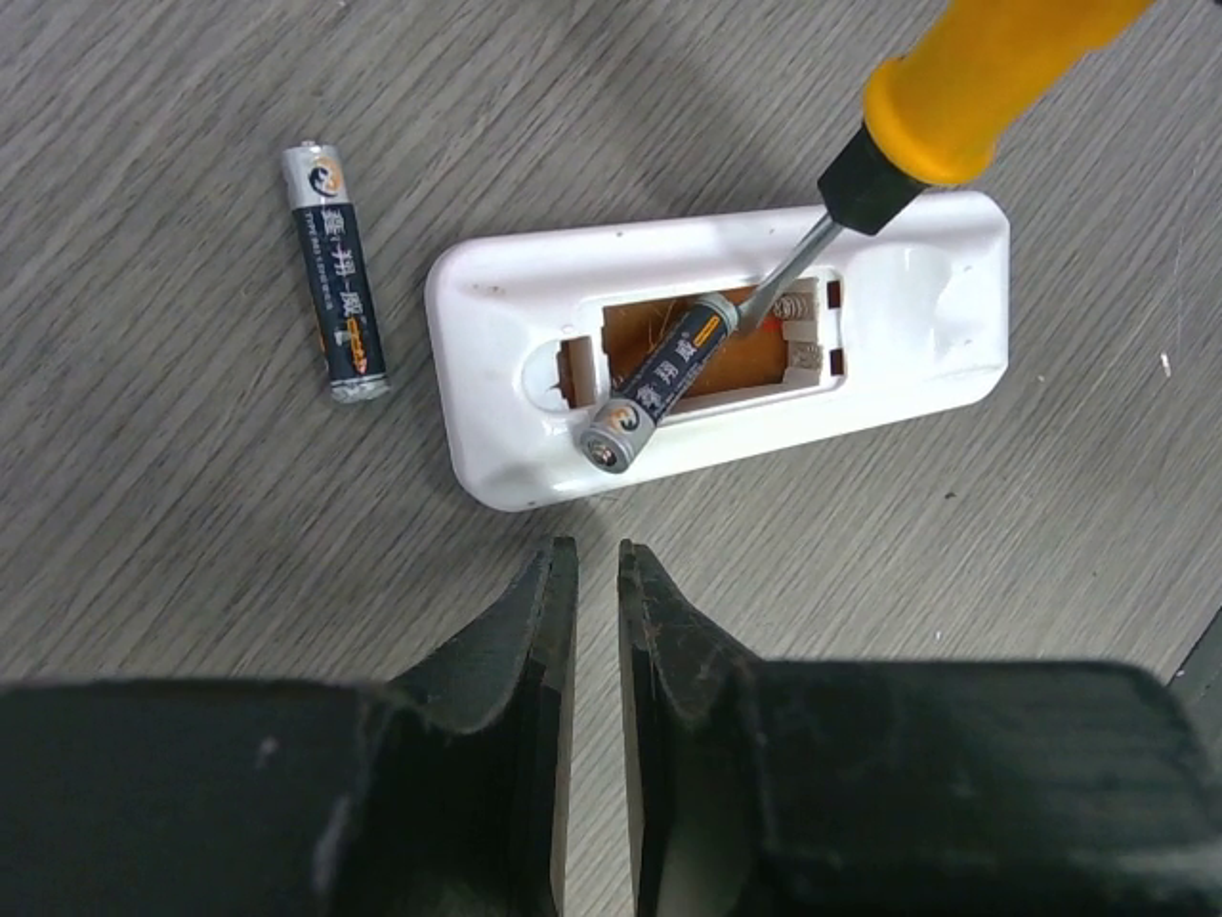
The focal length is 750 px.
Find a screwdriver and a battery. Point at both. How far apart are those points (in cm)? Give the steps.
Screwdriver: at (940, 106), depth ~ 8.5 cm
Battery: at (319, 201), depth ~ 12.0 cm
Offset across the image ~ 8.5 cm
Depth offset = 12.0 - 8.5 = 3.5 cm
Straight-line distance = sqrt(offset across the image**2 + depth offset**2) = sqrt(8.5**2 + 3.5**2) = 9.2 cm
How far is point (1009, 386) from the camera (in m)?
0.201
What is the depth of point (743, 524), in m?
0.176
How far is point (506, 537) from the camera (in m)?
0.153
